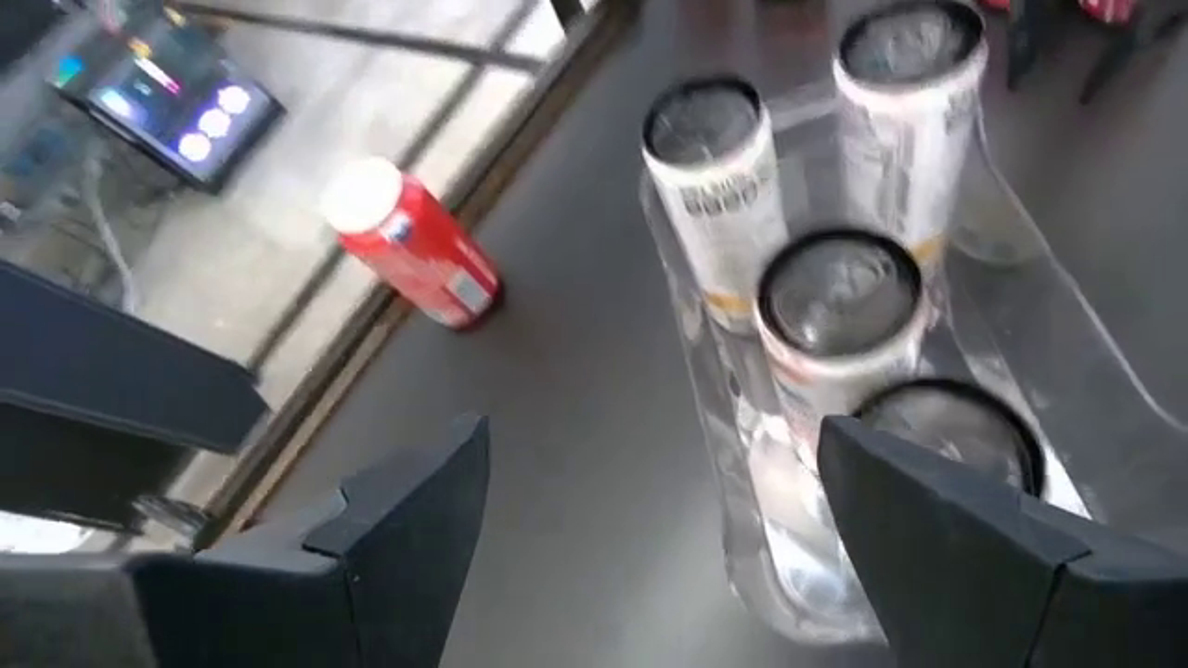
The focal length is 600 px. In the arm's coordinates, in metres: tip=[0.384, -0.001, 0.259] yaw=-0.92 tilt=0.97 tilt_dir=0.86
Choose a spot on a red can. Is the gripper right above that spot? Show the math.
Red can: pixel (398, 231)
Going straight down, the gripper lands at: (768, 634)
Error right in the picture ≈ -0.182 m
Error up in the picture ≈ 0.222 m
Picture right, in the arm's axes = (cos(yaw), sin(yaw)) = (cos(-0.92), sin(-0.92)) = (0.606, -0.796)
Picture up, in the arm's axes = (-sin(yaw), cos(yaw)) = (0.796, 0.606)
Move = error right × picture right + error up × picture up = -0.182 × (0.606, -0.796) + 0.222 × (0.796, 0.606) = (0.066, 0.279) m
Target = tip + move = (0.384, -0.001) + (0.066, 0.279) = (0.450, 0.278) m
Length of the move = √(0.066² + 0.279²) = 0.287 m
Lined up (within 0.02 m)? 0.287 ≥ 0.02, so no
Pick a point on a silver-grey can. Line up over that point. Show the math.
Silver-grey can: pixel (843, 318)
Going straight down, the gripper lands at: (768, 634)
Error right in the picture ≈ 0.050 m
Error up in the picture ≈ 0.074 m
Picture right, in the arm's axes = (cos(yaw), sin(yaw)) = (cos(-0.92), sin(-0.92)) = (0.606, -0.796)
Picture up, in the arm's axes = (-sin(yaw), cos(yaw)) = (0.796, 0.606)
Move = error right × picture right + error up × picture up = 0.050 × (0.606, -0.796) + 0.074 × (0.796, 0.606) = (0.089, 0.005) m
Target = tip + move = (0.384, -0.001) + (0.089, 0.005) = (0.473, 0.004) m
Length of the move = √(0.089² + 0.005²) = 0.089 m
Lined up already (within 0.02 m)? 0.089 ≥ 0.02, so no
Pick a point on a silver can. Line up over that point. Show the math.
Silver can: pixel (708, 127)
Going straight down, the gripper lands at: (768, 634)
Error right in the picture ≈ 0.016 m, ignoring height (the point only appears left of the landing spot because of the viewpoint)
Error up in the picture ≈ 0.179 m
Picture right, in the arm's axes = (cos(yaw), sin(yaw)) = (cos(-0.92), sin(-0.92)) = (0.606, -0.796)
Picture up, in the arm's axes = (-sin(yaw), cos(yaw)) = (0.796, 0.606)
Move = error right × picture right + error up × picture up = 0.016 × (0.606, -0.796) + 0.179 × (0.796, 0.606) = (0.152, 0.096) m
Target = tip + move = (0.384, -0.001) + (0.152, 0.096) = (0.536, 0.095) m
Length of the move = √(0.152² + 0.096²) = 0.180 m
Lined up already (within 0.02 m)? 0.180 ≥ 0.02, so no
